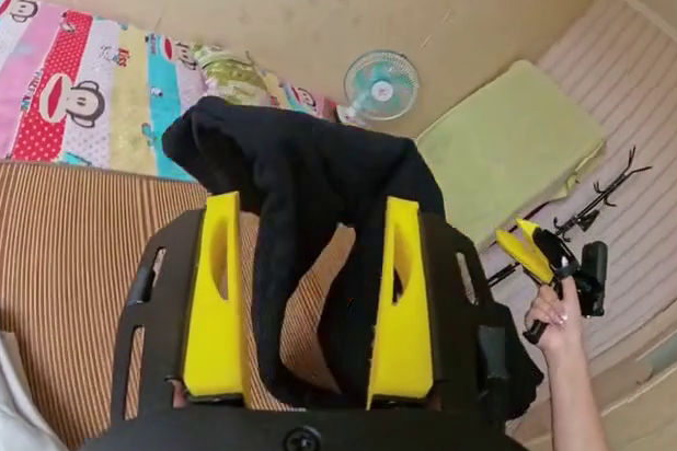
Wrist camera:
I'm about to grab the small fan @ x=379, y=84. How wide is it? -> 31.3 centimetres
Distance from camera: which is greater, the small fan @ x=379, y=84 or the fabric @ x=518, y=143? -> the fabric
